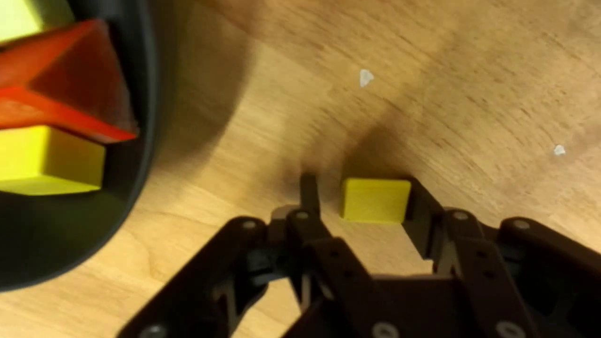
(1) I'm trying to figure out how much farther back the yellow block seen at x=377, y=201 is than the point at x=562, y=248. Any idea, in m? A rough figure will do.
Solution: Depth difference is 0.05m.
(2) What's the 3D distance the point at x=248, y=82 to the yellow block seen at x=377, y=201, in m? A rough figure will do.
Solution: 0.08m or so.
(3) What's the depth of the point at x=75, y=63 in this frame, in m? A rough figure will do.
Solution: About 0.12m from the camera.
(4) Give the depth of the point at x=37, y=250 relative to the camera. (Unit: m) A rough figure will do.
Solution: About 0.12m from the camera.
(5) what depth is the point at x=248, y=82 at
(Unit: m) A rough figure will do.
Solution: Around 0.15m.
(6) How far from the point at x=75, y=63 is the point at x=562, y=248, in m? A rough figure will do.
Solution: I'd say 0.17m.
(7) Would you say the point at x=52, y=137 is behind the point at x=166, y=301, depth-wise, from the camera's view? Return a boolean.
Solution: true
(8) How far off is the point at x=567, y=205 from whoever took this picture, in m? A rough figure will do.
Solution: Around 0.17m.
